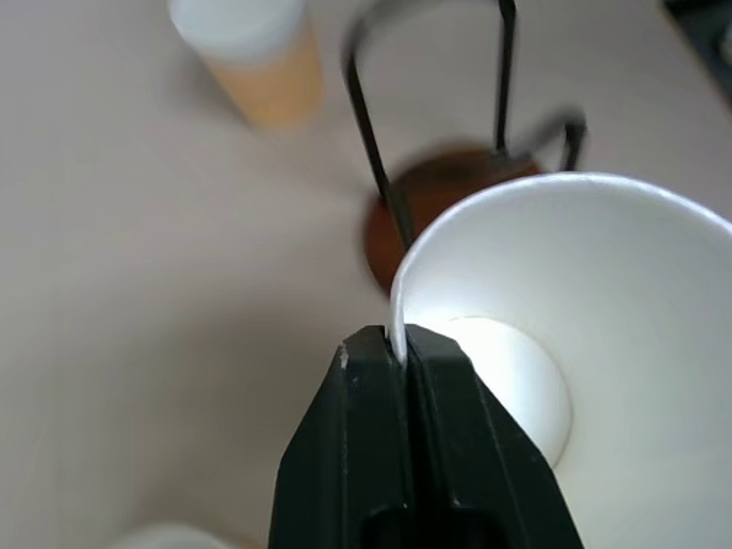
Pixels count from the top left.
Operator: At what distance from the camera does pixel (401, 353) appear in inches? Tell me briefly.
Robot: The range from the camera to pixel (401, 353) is 3.2 inches.
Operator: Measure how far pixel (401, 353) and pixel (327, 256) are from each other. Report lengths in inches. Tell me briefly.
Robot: Pixel (401, 353) and pixel (327, 256) are 9.7 inches apart.
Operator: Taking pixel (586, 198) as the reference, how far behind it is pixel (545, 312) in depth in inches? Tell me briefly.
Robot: From the camera, pixel (545, 312) is more distant than pixel (586, 198) by 1.8 inches.
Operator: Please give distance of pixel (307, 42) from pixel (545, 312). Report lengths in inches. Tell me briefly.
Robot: Measured point to point, pixel (307, 42) and pixel (545, 312) are 9.2 inches apart.
